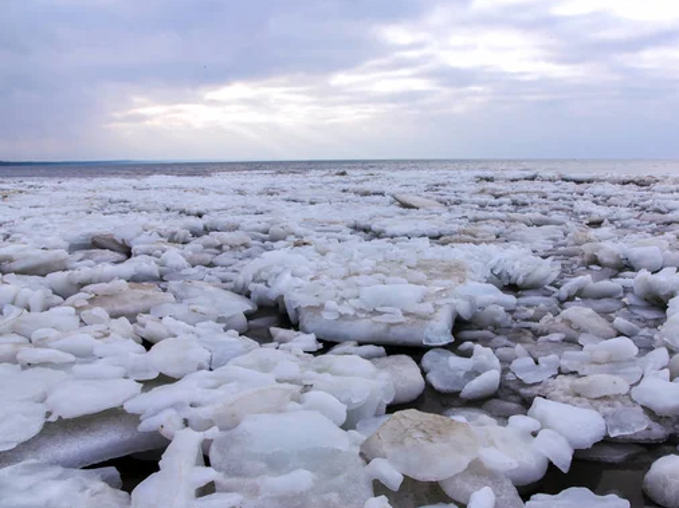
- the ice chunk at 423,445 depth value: 2.24 m
